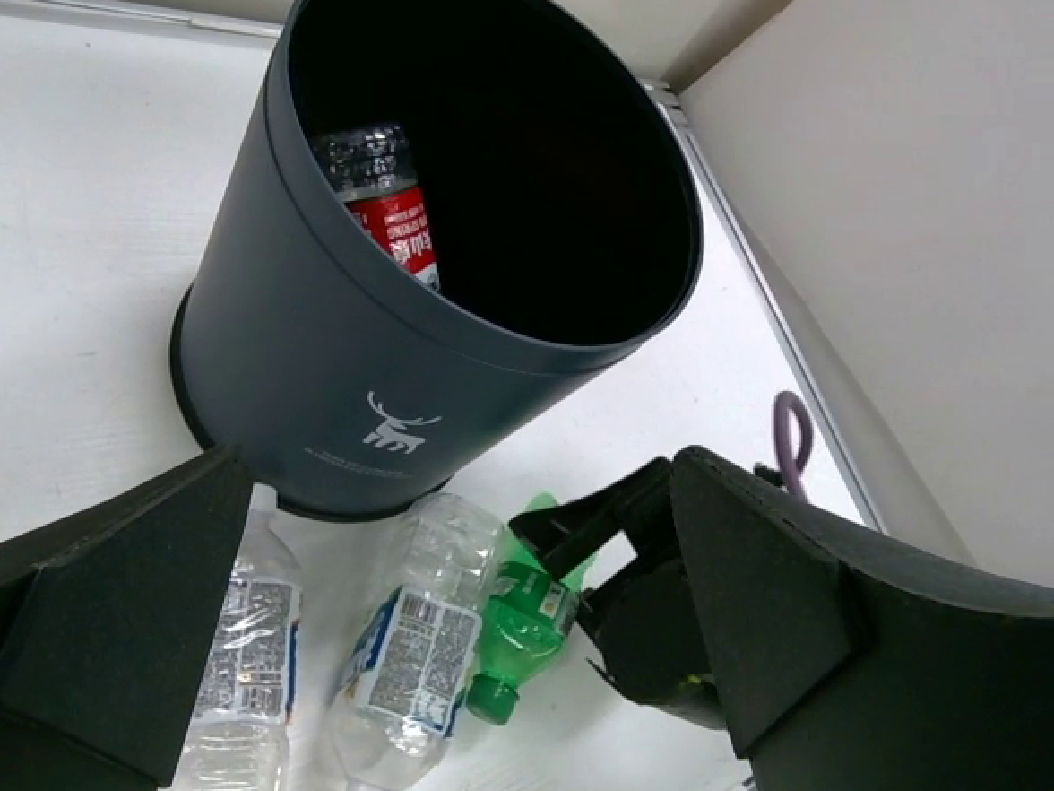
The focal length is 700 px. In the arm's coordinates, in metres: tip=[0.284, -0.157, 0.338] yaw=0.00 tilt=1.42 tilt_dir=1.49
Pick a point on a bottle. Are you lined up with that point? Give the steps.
Bottle: at (386, 730)
Going straight down, the gripper lands at: (206, 656)
Error right in the picture ≈ 0.092 m
Error up in the picture ≈ -0.039 m
Picture right, in the arm's axes = (cos(yaw), sin(yaw)) = (cos(0.00), sin(0.00)) = (1.000, 0.000)
Picture up, in the arm's axes = (-sin(yaw), cos(yaw)) = (0.000, 1.000)
Move = error right × picture right + error up × picture up = 0.092 × (1.000, 0.000) + (-0.039) × (0.000, 1.000) = (0.092, -0.039) m
Goal = tip + move = (0.284, -0.157) + (0.092, -0.039) = (0.376, -0.196) m
Length of the move = √(0.092² + (-0.039)²) = 0.100 m
Lined up (within 0.02 m)? 0.100 ≥ 0.02, so no
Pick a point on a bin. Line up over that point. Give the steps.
Bin: at (359, 382)
Going straight down, the gripper lands at: (206, 656)
Error right in the picture ≈ 0.020 m
Error up in the picture ≈ 0.094 m
Picture right, in the arm's axes = (cos(yaw), sin(yaw)) = (cos(0.00), sin(0.00)) = (1.000, 0.000)
Picture up, in the arm's axes = (-sin(yaw), cos(yaw)) = (0.000, 1.000)
Move = error right × picture right + error up × picture up = 0.020 × (1.000, 0.000) + 0.094 × (0.000, 1.000) = (0.020, 0.094) m
Goal = tip + move = (0.284, -0.157) + (0.020, 0.094) = (0.304, -0.063) m
Length of the move = √(0.020² + 0.094²) = 0.096 m
Lined up to begin with (within 0.02 m)? 0.096 ≥ 0.02, so no
